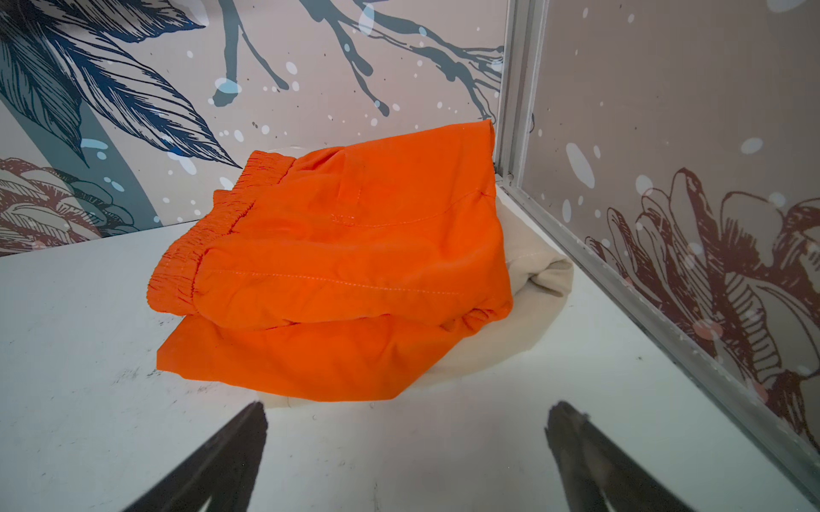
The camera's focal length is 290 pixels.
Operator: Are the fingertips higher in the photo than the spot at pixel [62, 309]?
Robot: No
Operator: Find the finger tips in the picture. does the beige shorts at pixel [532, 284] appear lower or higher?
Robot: Higher
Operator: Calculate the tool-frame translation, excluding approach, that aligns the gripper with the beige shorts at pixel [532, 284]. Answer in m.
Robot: Right by 0.099 metres; down by 0.035 metres
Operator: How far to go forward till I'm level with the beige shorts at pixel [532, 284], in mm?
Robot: 127 millimetres
